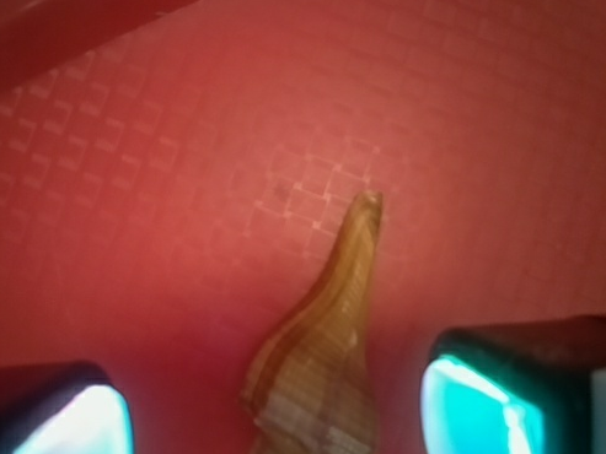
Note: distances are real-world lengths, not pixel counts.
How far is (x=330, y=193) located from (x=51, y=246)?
0.077m

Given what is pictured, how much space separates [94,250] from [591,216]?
14.0 cm

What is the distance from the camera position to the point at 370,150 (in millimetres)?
112

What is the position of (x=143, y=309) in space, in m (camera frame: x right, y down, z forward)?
(-0.043, 0.022, 0.105)

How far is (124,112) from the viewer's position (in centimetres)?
10.8

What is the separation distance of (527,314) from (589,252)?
26 mm

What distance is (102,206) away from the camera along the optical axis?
10.6cm

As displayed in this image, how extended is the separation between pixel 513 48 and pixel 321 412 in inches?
4.40

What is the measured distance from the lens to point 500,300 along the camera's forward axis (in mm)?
112

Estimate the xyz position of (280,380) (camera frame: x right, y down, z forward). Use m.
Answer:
(-0.005, 0.032, 0.084)

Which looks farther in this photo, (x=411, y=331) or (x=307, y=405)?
(x=411, y=331)

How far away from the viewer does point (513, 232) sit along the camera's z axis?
113mm

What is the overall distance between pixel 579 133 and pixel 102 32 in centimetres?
13.7

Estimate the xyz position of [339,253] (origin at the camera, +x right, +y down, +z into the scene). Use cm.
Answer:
(1.0, 0.7, 10.5)

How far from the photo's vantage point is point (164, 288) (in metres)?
0.106

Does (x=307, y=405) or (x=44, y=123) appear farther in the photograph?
(x=44, y=123)

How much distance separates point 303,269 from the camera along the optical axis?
0.356 ft

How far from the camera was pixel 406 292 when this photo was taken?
0.361 ft

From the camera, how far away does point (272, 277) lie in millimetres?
108

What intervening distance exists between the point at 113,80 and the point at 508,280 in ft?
0.399

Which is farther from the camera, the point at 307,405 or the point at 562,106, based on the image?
the point at 562,106
